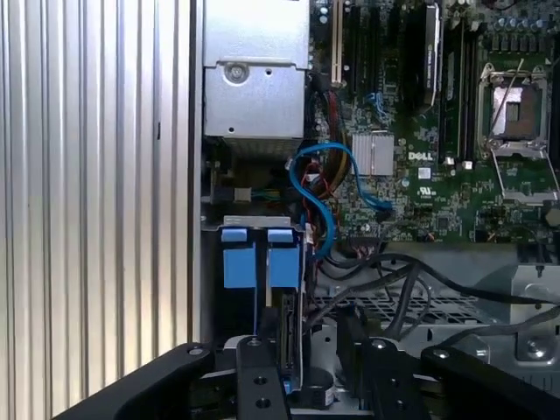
Prompt: Find the depth of pixel (x=76, y=387). Reply in plain English.
Response: Approximately 376 mm.

Prompt: Pixel (x=441, y=44) or pixel (x=269, y=175): which one is farther away from the camera? Reply in plain English.
Response: Pixel (x=269, y=175) is further away.

Prompt: the depth at pixel (x=497, y=150)? Reply in plain English.
Response: 365 mm, roughly.

Prompt: By how much does the camera's distance to pixel (x=24, y=174) exceed its distance to pixel (x=542, y=385)? Reply in plain English.
Response: 65 mm more distance.

Prompt: Is it more than 180 mm from the camera to pixel (x=534, y=213)? (Y/N)
Response: Y

Prompt: Measure the straight-line distance from pixel (x=441, y=44) to pixel (x=24, y=174). Reply in plain English.
Response: roughly 428 mm

